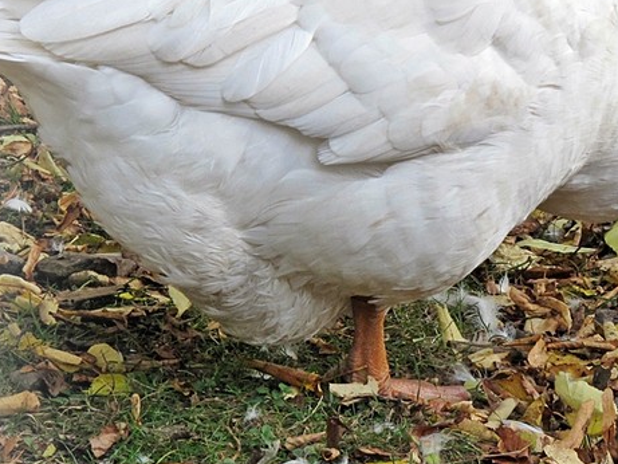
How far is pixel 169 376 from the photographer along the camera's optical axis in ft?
16.7

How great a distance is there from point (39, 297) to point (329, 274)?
1.42 meters

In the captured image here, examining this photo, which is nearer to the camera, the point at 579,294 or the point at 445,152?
the point at 445,152

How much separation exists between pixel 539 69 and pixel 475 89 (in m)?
0.22

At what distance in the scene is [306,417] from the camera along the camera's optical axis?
4884 mm

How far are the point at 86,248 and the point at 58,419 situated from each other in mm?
1079

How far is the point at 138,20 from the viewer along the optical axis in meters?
4.12

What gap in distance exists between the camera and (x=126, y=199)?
4299 mm

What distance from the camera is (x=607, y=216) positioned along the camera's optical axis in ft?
16.1

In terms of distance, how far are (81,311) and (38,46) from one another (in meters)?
1.49

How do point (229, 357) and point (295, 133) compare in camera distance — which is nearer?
point (295, 133)

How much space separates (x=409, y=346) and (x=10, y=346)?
139cm

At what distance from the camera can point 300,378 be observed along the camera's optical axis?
199 inches

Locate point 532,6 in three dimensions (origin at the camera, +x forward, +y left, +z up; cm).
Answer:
(425, -63, 64)

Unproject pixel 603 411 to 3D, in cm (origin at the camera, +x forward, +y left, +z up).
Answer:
(493, -97, -59)

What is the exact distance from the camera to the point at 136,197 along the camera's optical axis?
4278 millimetres

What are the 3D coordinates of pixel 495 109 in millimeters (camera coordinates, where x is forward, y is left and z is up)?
(4177, -516, 340)

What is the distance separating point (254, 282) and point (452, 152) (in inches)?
29.3

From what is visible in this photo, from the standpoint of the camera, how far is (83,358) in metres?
5.14

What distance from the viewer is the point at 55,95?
4253mm
